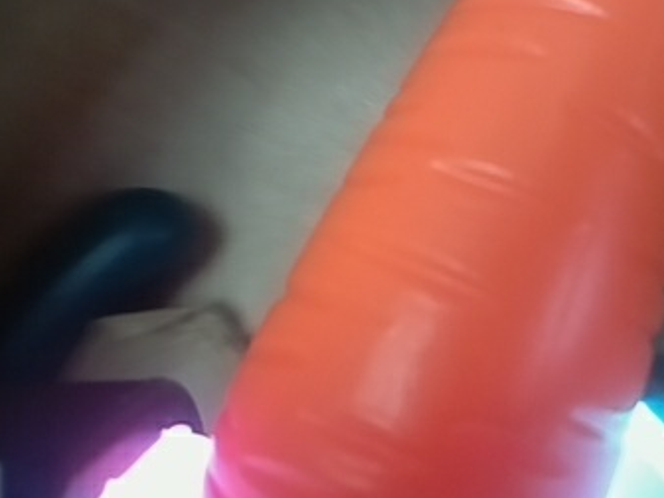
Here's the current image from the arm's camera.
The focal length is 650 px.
range offset the point at (307, 8) behind the point at (76, 2):
2.1 centimetres
point-to-point distance the point at (307, 8)–the point at (206, 309):
7.4 centimetres
estimated depth of the point at (360, 74):
14.9 centimetres
the point at (58, 204) distance from viewpoint:
15.3 centimetres
range to the point at (151, 172):
15.6 centimetres
